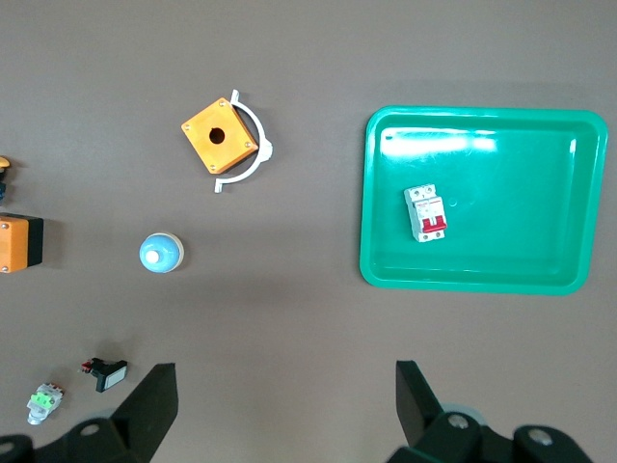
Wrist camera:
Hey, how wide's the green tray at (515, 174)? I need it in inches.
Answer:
Roughly 13.2 inches
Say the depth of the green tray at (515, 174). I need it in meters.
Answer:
Roughly 0.549 meters
